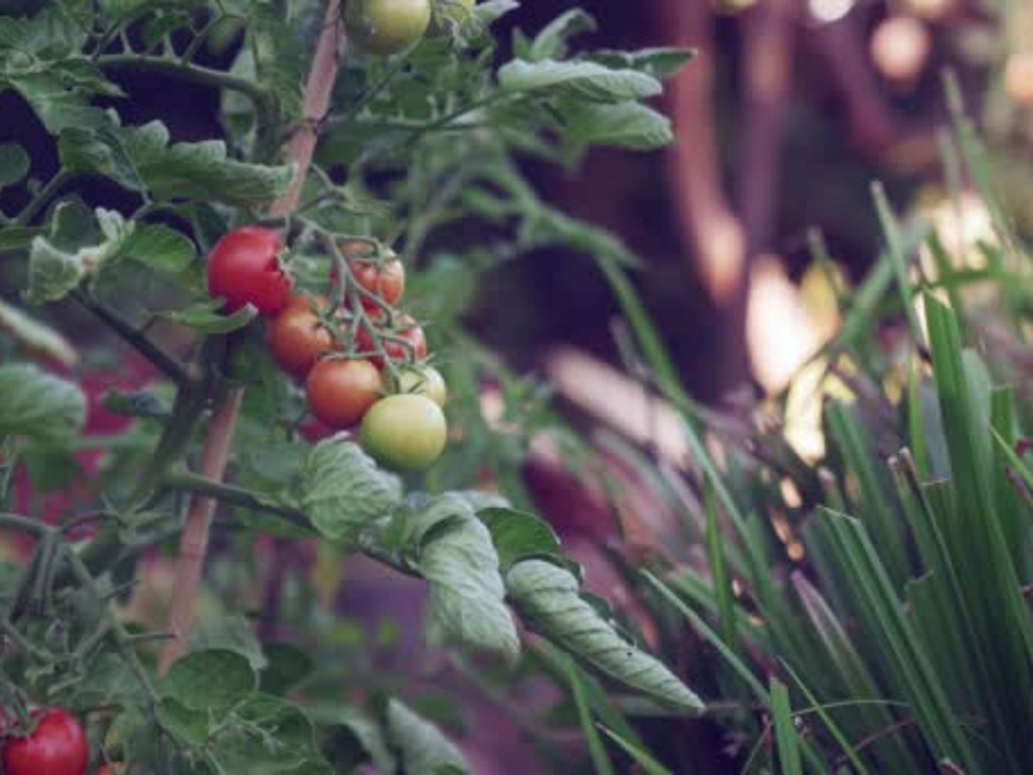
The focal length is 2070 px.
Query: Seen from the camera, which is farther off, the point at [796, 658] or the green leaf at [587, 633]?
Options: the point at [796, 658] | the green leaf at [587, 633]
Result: the point at [796, 658]
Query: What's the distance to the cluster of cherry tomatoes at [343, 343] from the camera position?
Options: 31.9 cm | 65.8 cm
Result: 65.8 cm
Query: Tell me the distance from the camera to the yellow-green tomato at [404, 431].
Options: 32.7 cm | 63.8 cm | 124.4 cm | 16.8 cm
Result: 63.8 cm
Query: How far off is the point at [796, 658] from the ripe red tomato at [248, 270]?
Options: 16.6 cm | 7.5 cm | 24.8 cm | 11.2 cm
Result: 24.8 cm
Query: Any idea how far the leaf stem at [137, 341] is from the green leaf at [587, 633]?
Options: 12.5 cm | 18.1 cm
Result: 18.1 cm
